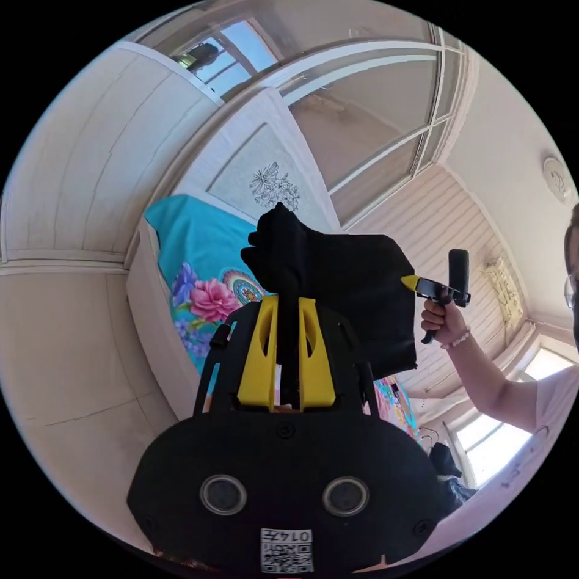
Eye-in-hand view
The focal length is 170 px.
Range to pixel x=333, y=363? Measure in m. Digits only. 0.073
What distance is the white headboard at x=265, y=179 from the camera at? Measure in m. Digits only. 0.724
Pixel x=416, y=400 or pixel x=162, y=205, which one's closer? pixel x=162, y=205
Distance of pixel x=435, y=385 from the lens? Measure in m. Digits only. 1.691
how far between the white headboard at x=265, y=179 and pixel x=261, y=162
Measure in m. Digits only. 0.102
